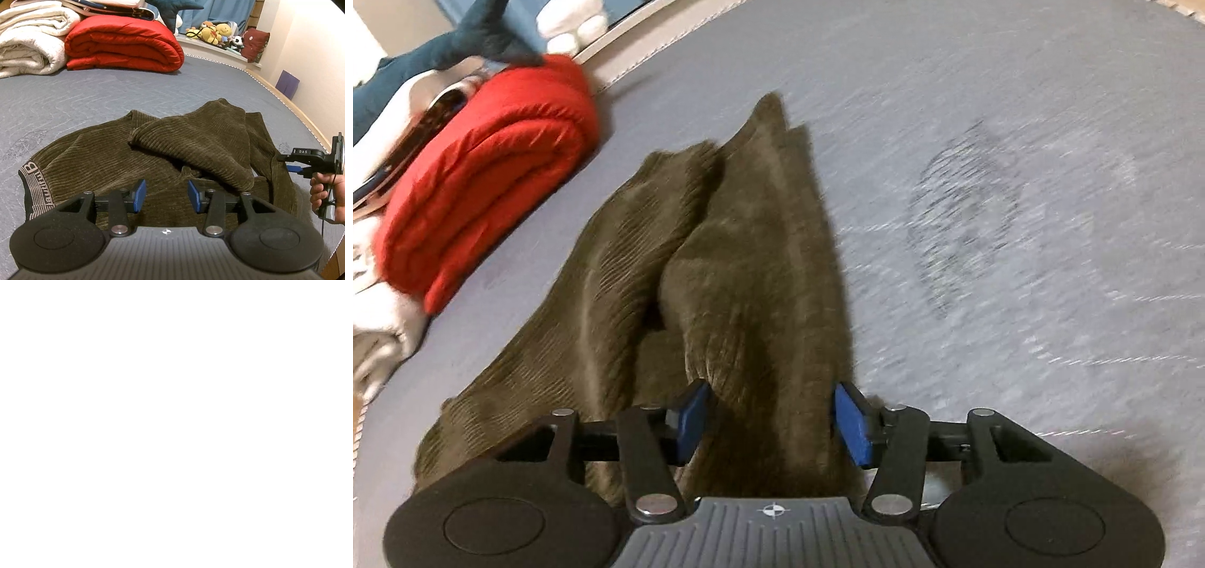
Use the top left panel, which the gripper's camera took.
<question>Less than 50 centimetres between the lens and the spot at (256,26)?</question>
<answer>no</answer>
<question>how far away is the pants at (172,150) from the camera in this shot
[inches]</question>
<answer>11.8 inches</answer>
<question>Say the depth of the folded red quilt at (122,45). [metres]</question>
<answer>0.594 metres</answer>
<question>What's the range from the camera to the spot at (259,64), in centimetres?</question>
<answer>128.4 centimetres</answer>
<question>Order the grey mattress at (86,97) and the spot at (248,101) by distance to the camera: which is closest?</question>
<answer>the grey mattress at (86,97)</answer>
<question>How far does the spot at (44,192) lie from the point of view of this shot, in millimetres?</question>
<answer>193 millimetres</answer>
